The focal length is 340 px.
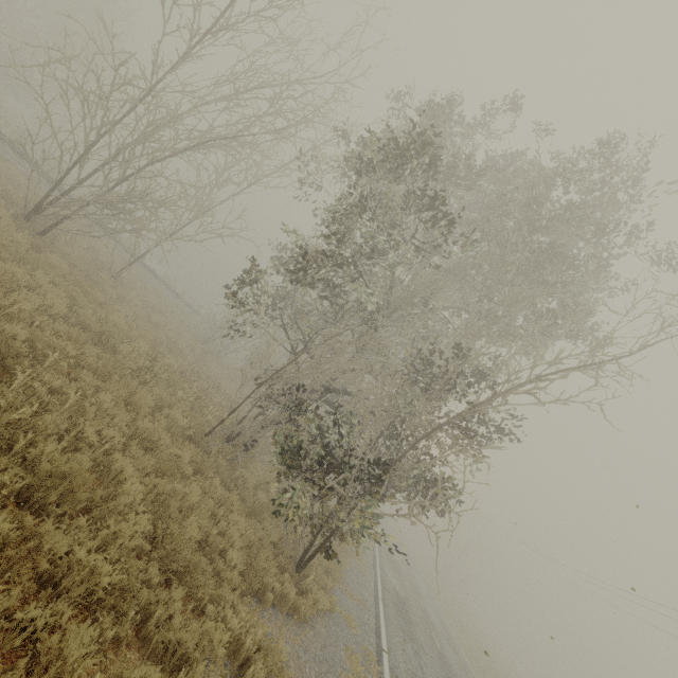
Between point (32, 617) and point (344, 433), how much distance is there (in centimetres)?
579

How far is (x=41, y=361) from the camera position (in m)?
6.31

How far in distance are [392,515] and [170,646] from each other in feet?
16.1

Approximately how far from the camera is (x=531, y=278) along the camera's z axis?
11.8m

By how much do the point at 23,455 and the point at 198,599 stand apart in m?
3.28

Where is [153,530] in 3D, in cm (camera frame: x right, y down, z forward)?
(-302, 311, 551)

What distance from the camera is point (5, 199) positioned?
11.6 m

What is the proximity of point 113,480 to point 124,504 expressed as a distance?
517mm

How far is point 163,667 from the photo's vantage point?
399 cm

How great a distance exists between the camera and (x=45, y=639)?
3061mm

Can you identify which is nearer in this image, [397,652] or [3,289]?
[3,289]

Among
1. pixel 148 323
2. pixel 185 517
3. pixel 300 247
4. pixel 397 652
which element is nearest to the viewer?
pixel 185 517

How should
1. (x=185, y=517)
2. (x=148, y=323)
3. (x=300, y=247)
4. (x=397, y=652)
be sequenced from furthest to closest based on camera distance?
(x=148, y=323) > (x=397, y=652) > (x=300, y=247) > (x=185, y=517)

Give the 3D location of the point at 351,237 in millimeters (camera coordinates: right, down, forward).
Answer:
(331, -2751, 9219)

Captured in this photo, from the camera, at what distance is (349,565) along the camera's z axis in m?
12.0

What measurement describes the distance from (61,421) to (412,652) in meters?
13.2

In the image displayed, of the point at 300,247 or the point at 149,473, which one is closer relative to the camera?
the point at 149,473

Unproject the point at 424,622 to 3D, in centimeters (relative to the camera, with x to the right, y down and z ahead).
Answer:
(422, 1403, 1678)

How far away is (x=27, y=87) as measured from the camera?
108ft

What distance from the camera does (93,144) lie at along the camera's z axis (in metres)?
11.4

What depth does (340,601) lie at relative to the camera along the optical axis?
10.2m

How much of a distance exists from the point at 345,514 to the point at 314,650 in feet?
8.45

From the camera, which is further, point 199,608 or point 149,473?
point 149,473
